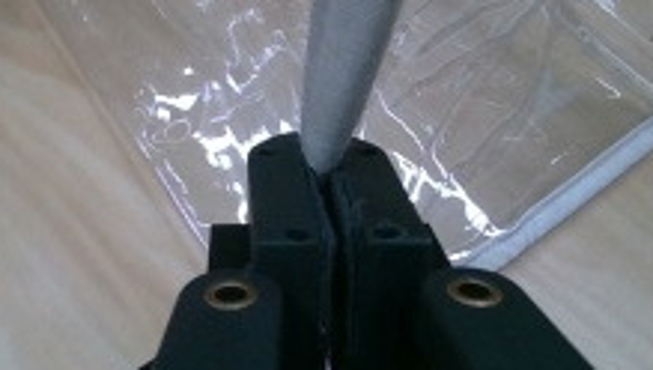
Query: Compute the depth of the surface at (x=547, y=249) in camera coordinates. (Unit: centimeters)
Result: 24.8 centimeters
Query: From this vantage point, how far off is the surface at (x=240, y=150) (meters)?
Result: 0.259 meters
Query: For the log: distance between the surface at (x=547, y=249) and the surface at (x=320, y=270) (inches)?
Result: 7.3 inches
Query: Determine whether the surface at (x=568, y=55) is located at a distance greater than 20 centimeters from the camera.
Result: yes
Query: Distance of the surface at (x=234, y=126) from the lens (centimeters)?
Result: 26.4 centimeters
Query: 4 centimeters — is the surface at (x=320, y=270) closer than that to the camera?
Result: no
